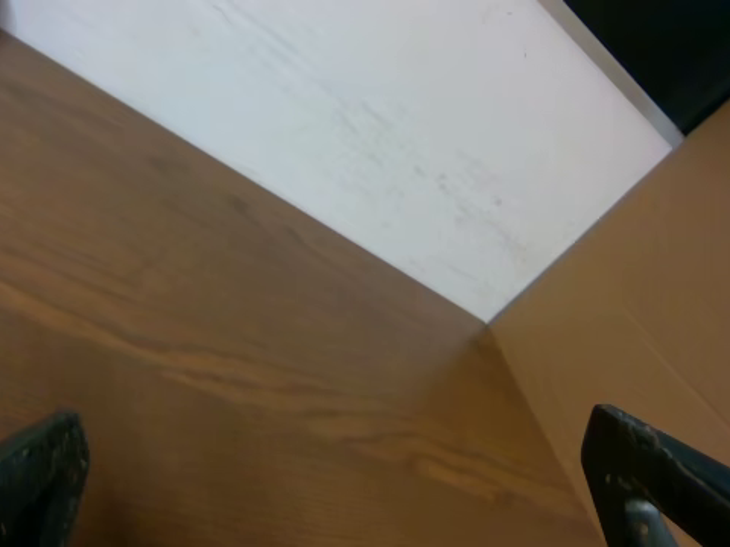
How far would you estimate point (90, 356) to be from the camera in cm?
26.9

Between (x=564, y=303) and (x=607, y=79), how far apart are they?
0.287 metres

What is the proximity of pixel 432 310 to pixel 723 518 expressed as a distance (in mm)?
609

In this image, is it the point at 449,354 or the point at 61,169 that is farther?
the point at 449,354

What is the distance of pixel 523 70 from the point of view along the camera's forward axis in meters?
0.587

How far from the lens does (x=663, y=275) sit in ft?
1.993

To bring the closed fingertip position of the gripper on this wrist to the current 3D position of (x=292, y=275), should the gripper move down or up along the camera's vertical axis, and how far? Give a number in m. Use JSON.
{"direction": "up", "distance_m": 0.032}

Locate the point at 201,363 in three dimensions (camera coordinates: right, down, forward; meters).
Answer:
(-0.110, 0.061, 0.323)

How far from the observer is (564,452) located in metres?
0.593

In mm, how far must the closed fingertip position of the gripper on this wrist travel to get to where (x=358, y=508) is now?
260

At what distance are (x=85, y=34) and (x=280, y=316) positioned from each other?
1.177 ft

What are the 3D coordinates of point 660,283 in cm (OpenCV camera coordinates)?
(34.7, 1.2, 60.7)

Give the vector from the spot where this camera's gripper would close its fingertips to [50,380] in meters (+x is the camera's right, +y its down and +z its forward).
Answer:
(-0.156, 0.021, 0.149)

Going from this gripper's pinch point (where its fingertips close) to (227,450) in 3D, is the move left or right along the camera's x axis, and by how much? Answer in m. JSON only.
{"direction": "left", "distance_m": 0.075}

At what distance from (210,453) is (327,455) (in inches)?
3.63

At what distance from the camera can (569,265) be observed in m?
0.726

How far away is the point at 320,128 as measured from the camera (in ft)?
1.900

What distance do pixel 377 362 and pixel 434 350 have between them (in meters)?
0.127

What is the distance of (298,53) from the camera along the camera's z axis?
531mm

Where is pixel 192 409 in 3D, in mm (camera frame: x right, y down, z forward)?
(-105, 83, 292)

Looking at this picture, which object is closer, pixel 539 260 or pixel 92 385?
pixel 92 385

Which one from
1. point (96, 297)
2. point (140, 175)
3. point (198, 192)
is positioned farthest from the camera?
point (198, 192)

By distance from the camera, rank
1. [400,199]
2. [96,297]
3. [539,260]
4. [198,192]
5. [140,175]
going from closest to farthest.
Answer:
[96,297] → [140,175] → [198,192] → [400,199] → [539,260]

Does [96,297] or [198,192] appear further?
[198,192]

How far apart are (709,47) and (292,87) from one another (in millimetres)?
505

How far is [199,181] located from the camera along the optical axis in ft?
1.655

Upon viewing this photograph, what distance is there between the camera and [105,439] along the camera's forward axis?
9.48 inches
